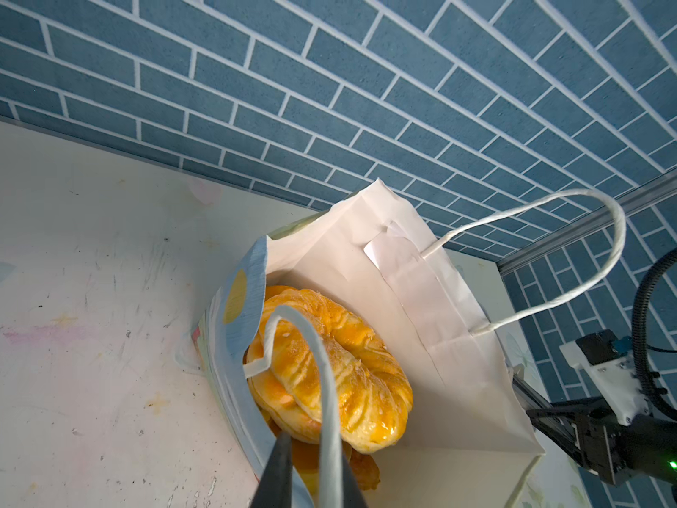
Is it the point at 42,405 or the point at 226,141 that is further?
the point at 226,141

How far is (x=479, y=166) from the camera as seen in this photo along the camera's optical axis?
0.581 m

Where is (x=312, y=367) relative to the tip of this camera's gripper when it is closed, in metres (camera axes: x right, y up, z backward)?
(-0.005, -0.009, -0.086)

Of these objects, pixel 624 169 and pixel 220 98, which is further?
pixel 624 169

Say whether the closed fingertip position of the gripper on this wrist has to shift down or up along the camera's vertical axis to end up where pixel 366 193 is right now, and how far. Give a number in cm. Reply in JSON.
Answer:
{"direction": "up", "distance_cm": 9.5}

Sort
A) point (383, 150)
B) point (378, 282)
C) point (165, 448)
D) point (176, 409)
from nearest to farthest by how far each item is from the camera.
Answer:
point (378, 282) → point (165, 448) → point (176, 409) → point (383, 150)

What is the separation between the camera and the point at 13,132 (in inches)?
13.76

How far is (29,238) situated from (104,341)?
152 mm

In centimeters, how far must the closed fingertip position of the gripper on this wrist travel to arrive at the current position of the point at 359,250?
15.0

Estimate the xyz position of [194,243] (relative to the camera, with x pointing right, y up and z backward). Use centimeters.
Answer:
(-21.9, 1.4, -41.0)

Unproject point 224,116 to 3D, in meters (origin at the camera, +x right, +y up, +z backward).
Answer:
(-0.173, 0.190, -0.422)

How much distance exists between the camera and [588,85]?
1.573 ft

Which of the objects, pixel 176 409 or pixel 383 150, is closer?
pixel 176 409

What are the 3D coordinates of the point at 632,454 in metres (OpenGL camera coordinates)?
(0.294, -0.189, -0.311)

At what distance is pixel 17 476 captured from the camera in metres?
0.210

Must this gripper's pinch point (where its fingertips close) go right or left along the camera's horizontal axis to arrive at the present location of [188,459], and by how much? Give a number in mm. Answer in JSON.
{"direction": "left", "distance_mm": 154}

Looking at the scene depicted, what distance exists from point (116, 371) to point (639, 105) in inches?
32.39

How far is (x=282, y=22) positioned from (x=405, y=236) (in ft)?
0.984

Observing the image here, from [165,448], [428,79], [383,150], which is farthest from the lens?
[383,150]

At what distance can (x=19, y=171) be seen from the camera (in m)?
0.331

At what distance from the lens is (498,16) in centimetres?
38.4

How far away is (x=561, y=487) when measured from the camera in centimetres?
57.1

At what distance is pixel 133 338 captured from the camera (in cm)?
30.8

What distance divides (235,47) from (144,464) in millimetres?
459

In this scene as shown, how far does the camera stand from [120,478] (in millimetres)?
247

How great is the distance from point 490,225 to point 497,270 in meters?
0.175

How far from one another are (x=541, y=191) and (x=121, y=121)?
79.3cm
